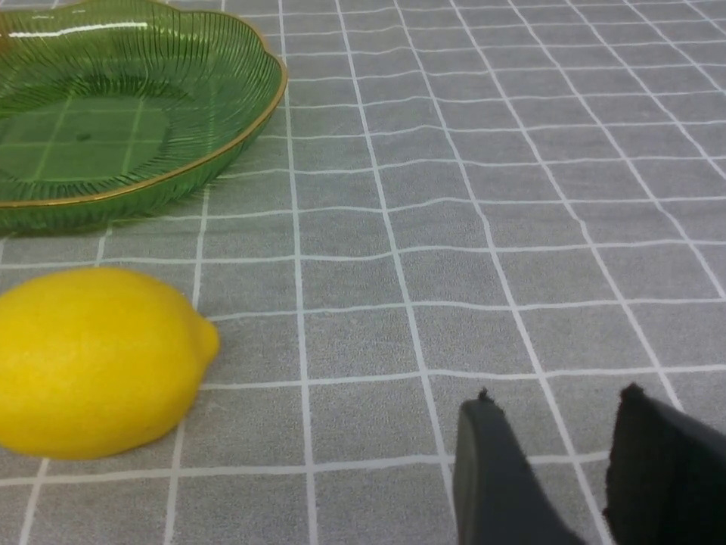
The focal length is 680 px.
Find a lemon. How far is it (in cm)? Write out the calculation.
Pixel: (76, 362)
Edges: (82, 269), (82, 459)
Apparent size = 459 - 269 = 190 px
Real size ≈ 6.4 cm
Distance = focal length · real size / apparent size = 680 · 6.4 / 190 = 22.9 cm
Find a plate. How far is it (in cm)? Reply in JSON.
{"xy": [63, 114], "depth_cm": 43.9}
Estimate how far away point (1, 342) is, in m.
0.22
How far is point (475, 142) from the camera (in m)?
0.40
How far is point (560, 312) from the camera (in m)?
0.30
